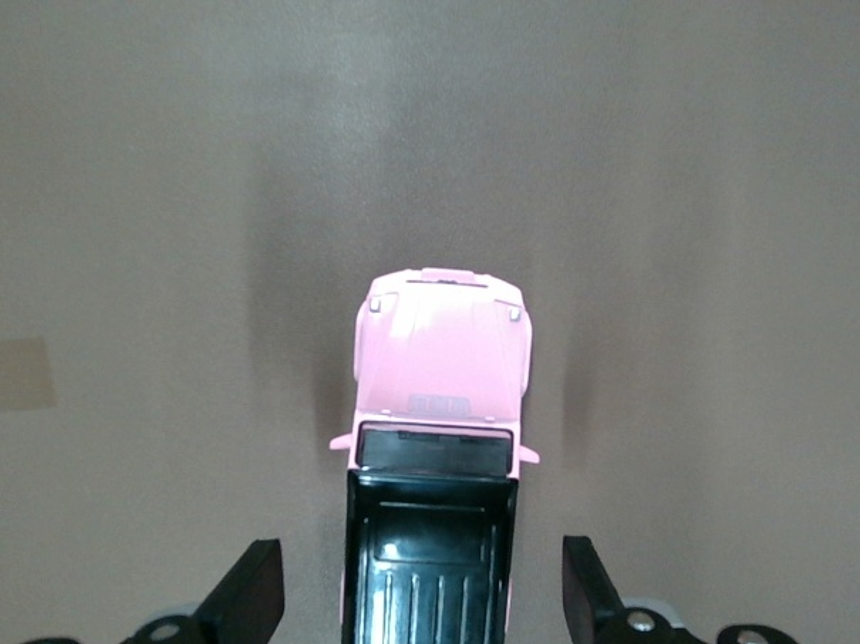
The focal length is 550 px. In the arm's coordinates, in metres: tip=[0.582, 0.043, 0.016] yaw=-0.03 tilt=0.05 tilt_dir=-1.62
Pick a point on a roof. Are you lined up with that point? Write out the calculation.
Roof: at (425, 597)
Where the gripper would land: (424, 555)
Gap right in the picture: about 0.002 m
Gap up in the picture: about 0.000 m
Picture right, in the arm's axes = (cos(yaw), sin(yaw)) = (cos(-0.03), sin(-0.03)) = (1.000, -0.030)
Picture up, in the arm's axes = (-sin(yaw), cos(yaw)) = (0.030, 1.000)
Move = gap right * picture right + gap up * picture up = 0.002 * (1.000, -0.030) + 0.000 * (0.030, 1.000) = (0.002, 0.000) m
New position = tip + move = (0.582, 0.043) + (0.002, 0.000) = (0.584, 0.043) m
Distance to move = sqrt(0.002^2 + 0.000^2) = 0.002 m
Lined up (within 0.02 m)? 0.002 < 0.02, so yes
